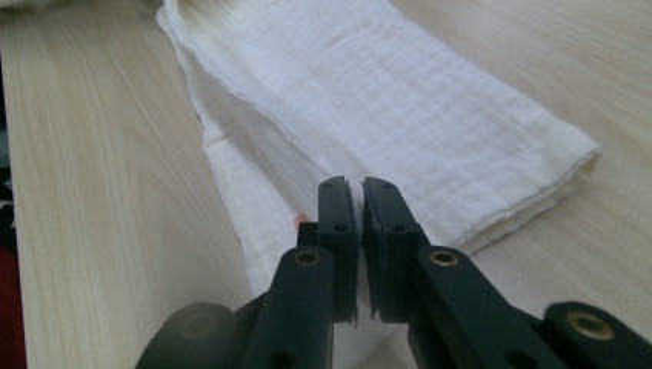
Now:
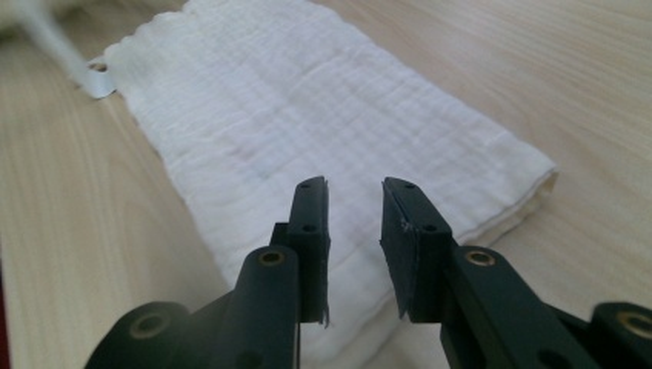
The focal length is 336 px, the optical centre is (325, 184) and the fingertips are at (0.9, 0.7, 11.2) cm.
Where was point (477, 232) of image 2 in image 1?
[510, 212]
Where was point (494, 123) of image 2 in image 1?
[531, 101]
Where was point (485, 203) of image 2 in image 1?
[520, 183]
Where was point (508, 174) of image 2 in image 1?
[545, 153]
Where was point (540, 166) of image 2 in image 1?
[581, 147]
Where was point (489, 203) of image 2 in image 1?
[525, 183]
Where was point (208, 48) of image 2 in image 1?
[232, 19]
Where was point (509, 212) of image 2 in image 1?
[545, 194]
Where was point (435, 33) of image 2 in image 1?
[466, 10]
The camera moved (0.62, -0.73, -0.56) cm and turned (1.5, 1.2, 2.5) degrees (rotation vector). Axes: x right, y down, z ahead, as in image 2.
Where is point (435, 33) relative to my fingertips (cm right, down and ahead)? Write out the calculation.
Same point in image 1: (466, 10)
Lens distortion: small
With the camera's turn undone = (466, 10) rotated by (-1.5, -1.2, -2.5) degrees = (449, 17)
Disparity in y = 17 - 33 = -16 px
Pixels from centre = 17 - 184 = -167 px
Depth = (focal length * move down - pixels from centre * move ahead) / disparity = (336 * (-0.73) - (-167) * (-0.56)) / (-16) = (-245.28 - 93.52) / (-16) = -338.8 / (-16) = 21.2 cm
Right of the camera ≈ 7.0 cm
Down from the camera ≈ -9.6 cm
From the fingertips = (right, down, depth) - fingertips = (7.0, -9.6, 21.2) - (0.9, 0.7, 11.2) = (6.1, -10.3, 10.0) cm
Would the fingertips close on that exact spot? no
